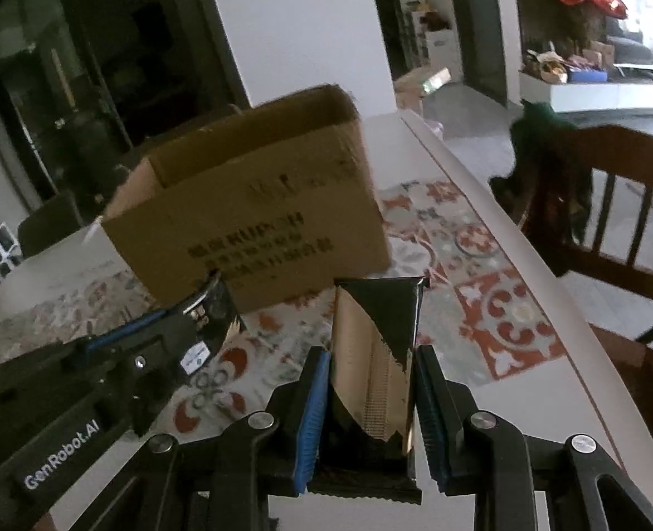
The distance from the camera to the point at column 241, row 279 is 30.6 cm.
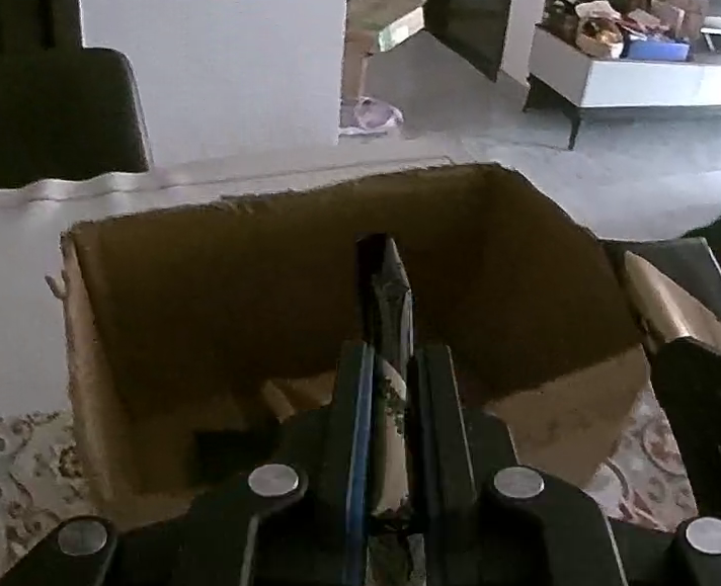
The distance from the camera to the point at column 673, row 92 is 226.0 cm.
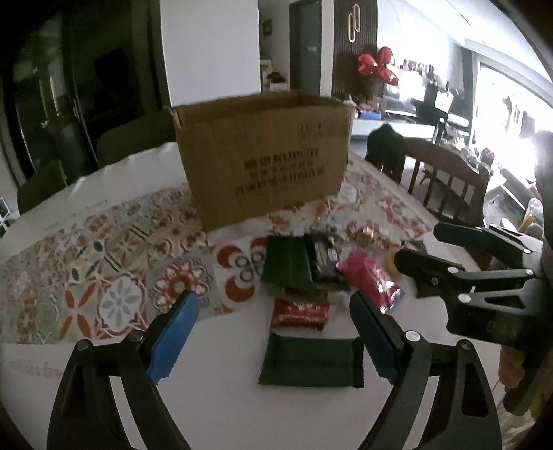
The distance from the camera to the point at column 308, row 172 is 28.7 cm.
